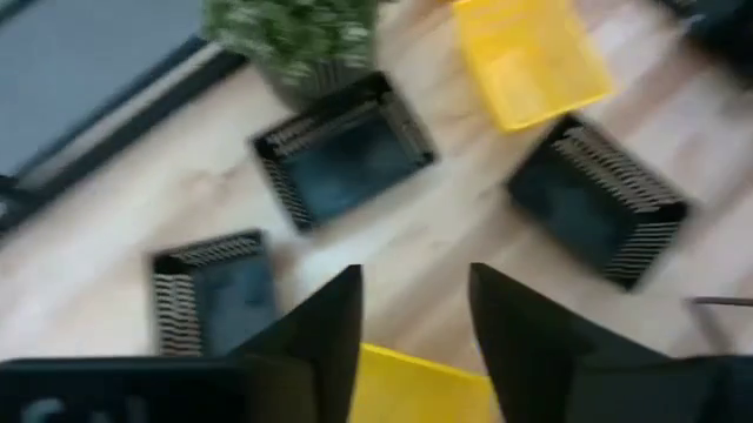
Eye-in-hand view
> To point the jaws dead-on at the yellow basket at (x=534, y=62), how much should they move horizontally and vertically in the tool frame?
right 17.0 cm, up 7.2 cm
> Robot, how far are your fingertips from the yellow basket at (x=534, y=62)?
42.6 cm
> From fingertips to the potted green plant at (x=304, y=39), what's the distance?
23.6 cm
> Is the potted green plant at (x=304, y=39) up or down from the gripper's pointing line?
up
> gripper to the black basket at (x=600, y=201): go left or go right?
right
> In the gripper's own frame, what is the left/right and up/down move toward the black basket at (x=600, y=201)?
right 22.9 cm, down 7.1 cm
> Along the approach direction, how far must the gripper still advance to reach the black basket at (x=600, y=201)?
29.6 cm
